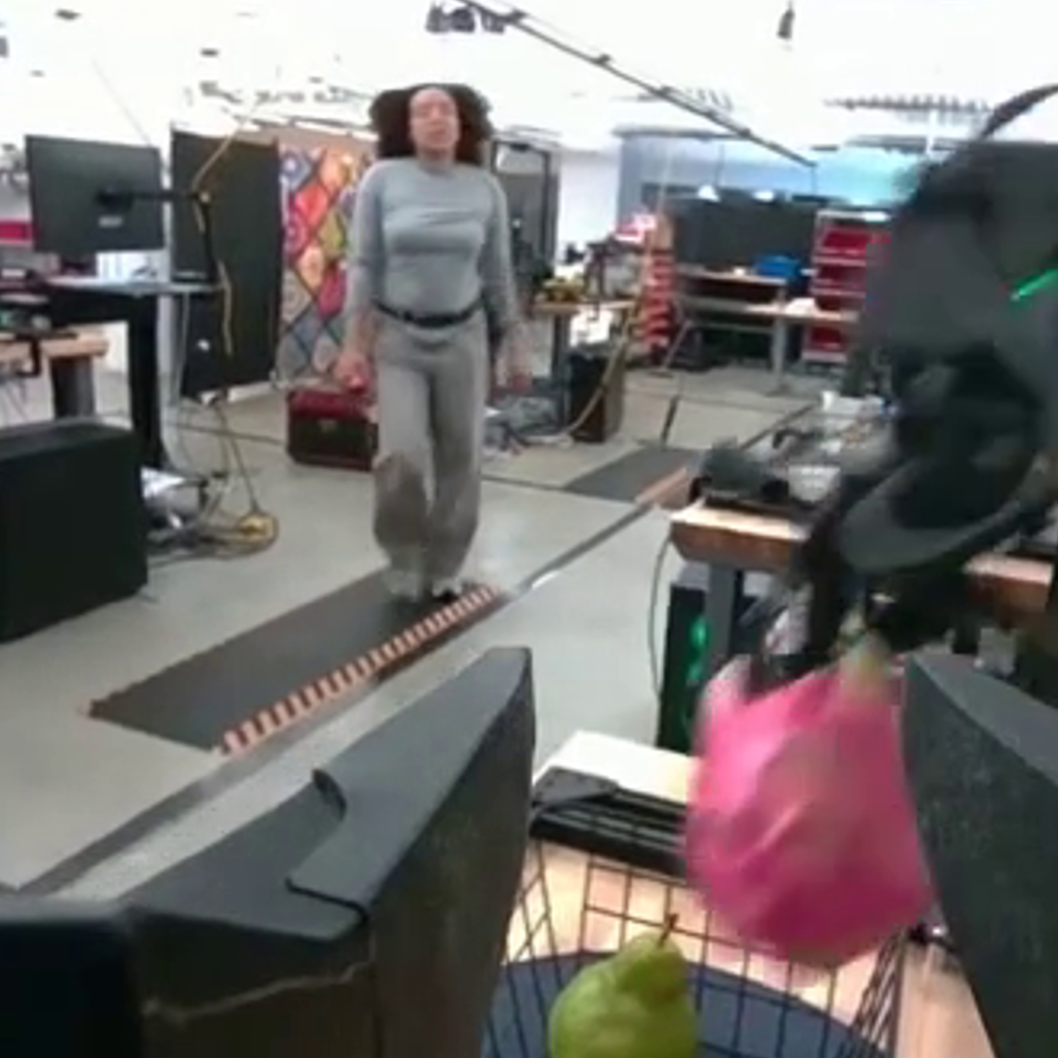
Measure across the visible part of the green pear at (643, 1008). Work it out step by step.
Physical span ~ 7.7 cm
Endpoints: (553, 1008), (694, 1008)
Span in pixels = 694 - 553 = 141 px
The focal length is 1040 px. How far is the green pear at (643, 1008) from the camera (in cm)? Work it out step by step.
Distance = focal length * physical span / span in pixels = 1040 * 7.7 / 141 = 56.8 cm
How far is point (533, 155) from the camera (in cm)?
561.0
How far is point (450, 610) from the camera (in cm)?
361.6
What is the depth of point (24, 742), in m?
2.58
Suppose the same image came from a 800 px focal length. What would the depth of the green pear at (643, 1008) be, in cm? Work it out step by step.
Distance = focal length * physical span / span in pixels = 800 * 7.7 / 141 = 43.7 cm
